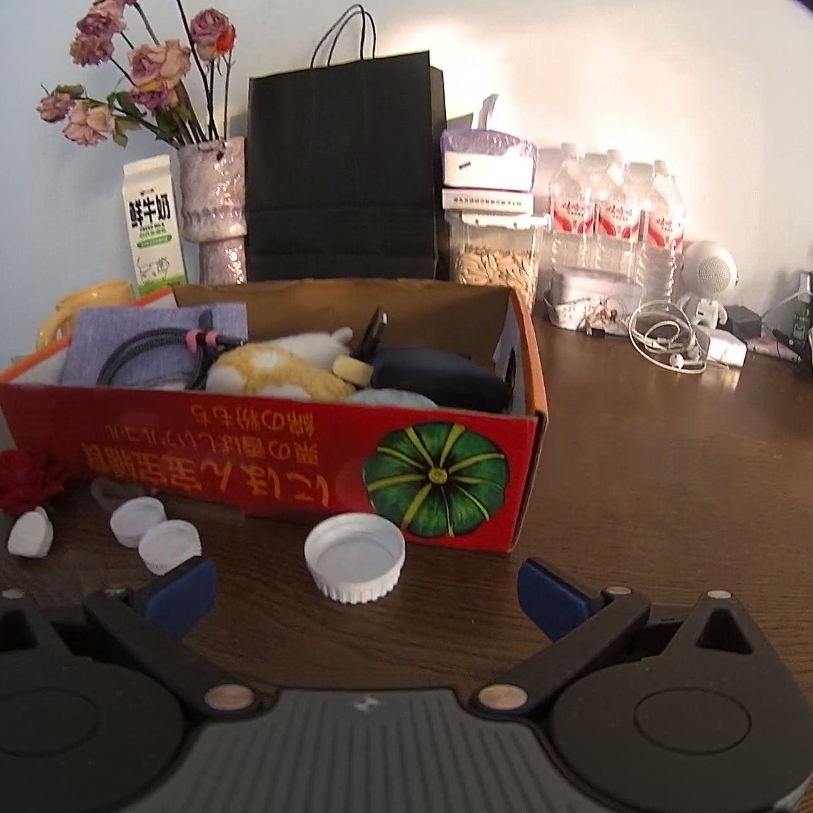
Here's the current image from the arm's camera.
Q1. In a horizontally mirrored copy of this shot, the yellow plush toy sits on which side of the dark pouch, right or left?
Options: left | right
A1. right

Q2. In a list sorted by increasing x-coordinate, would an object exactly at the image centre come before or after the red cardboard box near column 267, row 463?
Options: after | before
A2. after

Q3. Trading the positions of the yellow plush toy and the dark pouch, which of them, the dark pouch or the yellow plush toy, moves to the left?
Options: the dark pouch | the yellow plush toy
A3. the dark pouch

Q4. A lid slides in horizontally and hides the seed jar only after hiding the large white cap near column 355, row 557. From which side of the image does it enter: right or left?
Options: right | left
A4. left

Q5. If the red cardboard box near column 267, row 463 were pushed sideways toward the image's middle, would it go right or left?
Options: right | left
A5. right

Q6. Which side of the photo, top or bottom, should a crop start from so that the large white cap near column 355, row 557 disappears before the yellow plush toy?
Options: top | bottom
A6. bottom

